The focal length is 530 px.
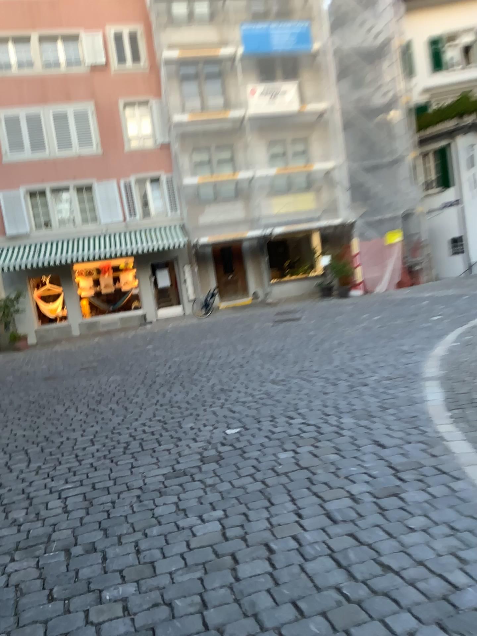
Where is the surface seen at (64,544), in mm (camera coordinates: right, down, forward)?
(-931, 1256, 2846)

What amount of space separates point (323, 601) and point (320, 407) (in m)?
2.78

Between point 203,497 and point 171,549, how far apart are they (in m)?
0.59

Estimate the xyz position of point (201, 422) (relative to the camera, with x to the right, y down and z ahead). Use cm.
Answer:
(-33, 102, 483)

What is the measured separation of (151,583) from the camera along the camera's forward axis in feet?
7.81

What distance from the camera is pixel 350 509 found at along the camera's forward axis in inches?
111

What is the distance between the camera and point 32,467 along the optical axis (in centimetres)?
416

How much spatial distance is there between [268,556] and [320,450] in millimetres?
1396

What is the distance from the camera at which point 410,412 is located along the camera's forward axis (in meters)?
4.39

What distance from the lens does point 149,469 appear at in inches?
150

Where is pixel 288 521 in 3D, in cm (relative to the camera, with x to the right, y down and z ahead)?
(27, 111, 278)

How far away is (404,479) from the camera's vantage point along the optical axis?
3119 millimetres

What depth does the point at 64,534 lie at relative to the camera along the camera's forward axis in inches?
117

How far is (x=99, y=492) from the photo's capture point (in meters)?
3.50

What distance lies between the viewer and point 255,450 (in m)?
3.96
